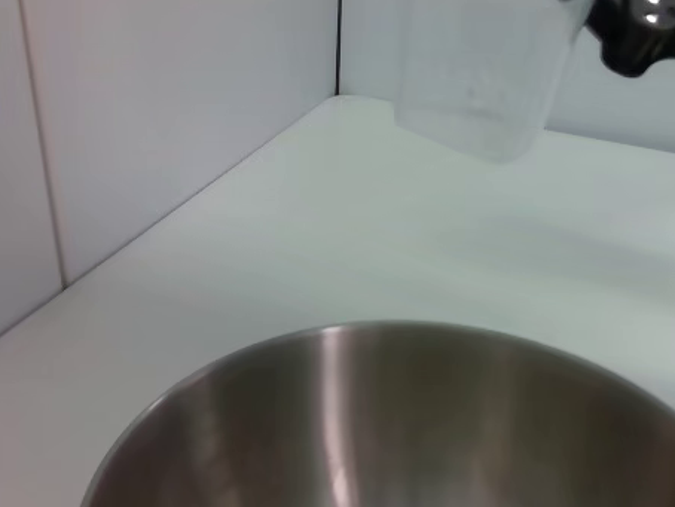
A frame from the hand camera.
(1) What's the distance to the white wall near (164, 101) from the camera position? Measure in metres. No need to be exact.
Solution: about 0.60 m
(2) what is distance of the table near (608, 265) to the camera
Measure in metres. No need to be exact.
Solution: about 0.60 m
(3) Could you estimate how far point (119, 318) is from the camera? Measure in metres. No need to be exact.
Solution: about 0.53 m
